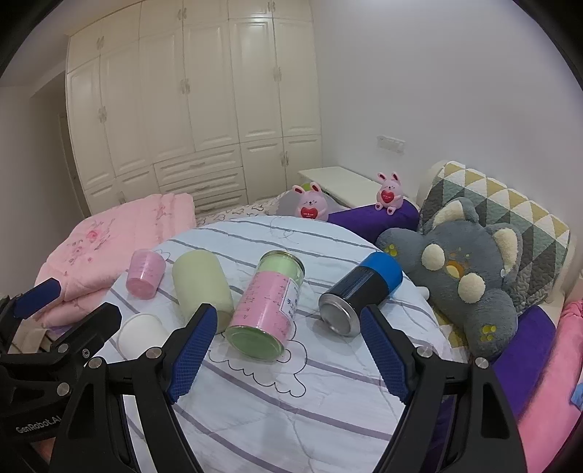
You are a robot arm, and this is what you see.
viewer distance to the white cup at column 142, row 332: 20 centimetres.
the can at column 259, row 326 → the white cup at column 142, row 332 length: 14 centimetres.
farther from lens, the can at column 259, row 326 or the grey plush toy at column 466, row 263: The grey plush toy.
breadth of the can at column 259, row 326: 6 centimetres.
